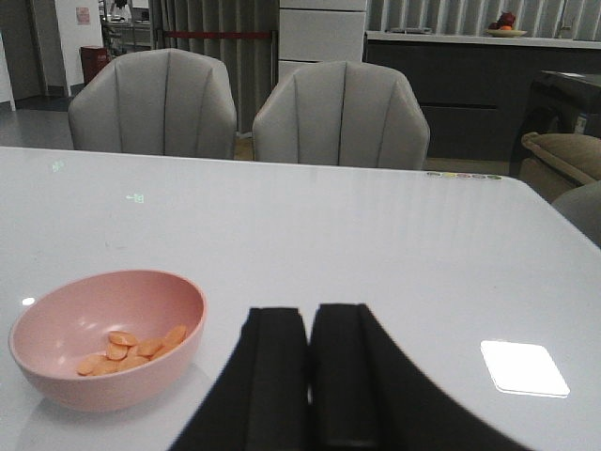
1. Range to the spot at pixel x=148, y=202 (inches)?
27.5
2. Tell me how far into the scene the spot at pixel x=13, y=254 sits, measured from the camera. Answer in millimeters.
534
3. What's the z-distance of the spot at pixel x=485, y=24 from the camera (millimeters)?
2955
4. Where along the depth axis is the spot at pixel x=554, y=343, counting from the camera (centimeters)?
42.1
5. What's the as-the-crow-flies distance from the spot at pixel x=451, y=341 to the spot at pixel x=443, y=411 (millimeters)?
371
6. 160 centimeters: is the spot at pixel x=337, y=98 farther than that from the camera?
no
